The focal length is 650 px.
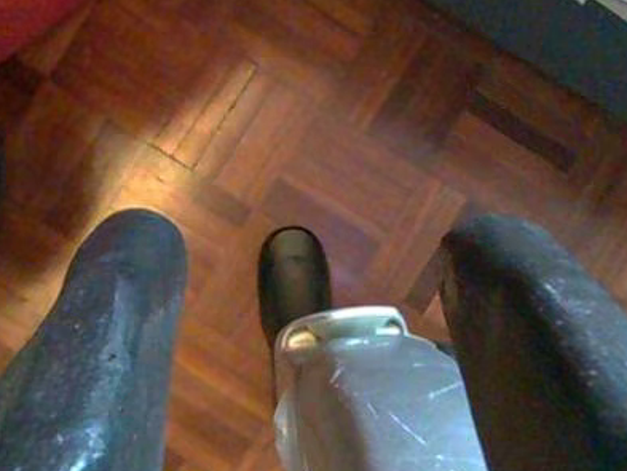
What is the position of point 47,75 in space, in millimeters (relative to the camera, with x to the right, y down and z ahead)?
(-268, -160, 620)

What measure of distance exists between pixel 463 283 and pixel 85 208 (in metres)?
0.590

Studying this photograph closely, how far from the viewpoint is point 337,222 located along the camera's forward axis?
660mm

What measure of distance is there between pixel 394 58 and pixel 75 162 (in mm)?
342

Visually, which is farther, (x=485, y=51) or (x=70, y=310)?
(x=485, y=51)

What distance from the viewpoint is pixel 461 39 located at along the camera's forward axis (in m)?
0.666

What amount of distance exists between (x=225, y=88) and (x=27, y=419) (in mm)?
613

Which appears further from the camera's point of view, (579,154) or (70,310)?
(579,154)

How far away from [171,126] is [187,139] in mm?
21

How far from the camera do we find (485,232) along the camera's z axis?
96mm

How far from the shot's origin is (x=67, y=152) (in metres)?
0.626

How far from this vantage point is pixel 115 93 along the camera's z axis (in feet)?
2.066

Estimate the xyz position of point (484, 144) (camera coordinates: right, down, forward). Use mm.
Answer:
(175, -94, 671)

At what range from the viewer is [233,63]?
643 millimetres

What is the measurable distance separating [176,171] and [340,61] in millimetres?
202

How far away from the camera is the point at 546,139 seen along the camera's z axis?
2.222 ft

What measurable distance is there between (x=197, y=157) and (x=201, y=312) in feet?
0.515

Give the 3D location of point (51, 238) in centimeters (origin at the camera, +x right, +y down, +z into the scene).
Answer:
(-26.3, 0.3, 62.7)

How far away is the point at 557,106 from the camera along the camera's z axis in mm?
677

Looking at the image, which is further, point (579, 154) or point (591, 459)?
point (579, 154)

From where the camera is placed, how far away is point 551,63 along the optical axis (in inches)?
24.70
